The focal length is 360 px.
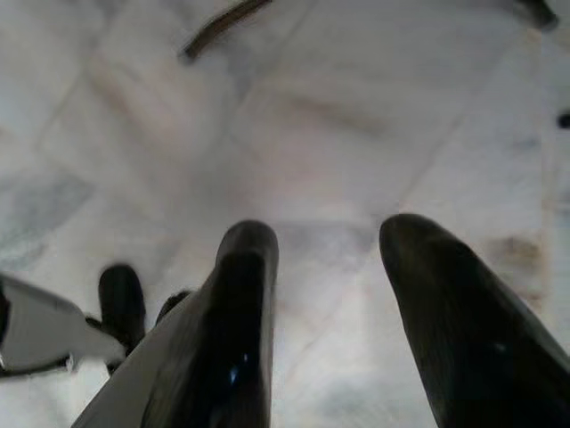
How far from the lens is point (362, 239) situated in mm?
605

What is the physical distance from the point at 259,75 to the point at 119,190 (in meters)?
0.31

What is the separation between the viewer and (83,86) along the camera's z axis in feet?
2.06

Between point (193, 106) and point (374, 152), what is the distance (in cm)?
32.4

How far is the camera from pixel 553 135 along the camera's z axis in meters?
0.60

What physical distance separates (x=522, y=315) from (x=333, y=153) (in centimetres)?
56.1

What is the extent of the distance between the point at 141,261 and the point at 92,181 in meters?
0.16

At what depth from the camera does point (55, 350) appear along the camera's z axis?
357mm

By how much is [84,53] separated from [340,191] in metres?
0.52

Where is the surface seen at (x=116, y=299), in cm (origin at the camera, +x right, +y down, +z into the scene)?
(-27.1, 14.0, 57.3)

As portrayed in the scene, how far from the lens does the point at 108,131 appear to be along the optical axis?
0.62 m

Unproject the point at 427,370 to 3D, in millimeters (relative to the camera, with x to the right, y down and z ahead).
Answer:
(30, 33, 76)

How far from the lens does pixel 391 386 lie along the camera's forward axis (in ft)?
1.91

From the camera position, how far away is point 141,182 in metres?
0.61

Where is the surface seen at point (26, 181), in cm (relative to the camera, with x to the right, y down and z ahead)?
(-45.4, -5.2, 62.6)

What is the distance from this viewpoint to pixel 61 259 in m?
0.62

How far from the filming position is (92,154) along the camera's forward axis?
2.035ft

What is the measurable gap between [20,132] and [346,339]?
0.67m
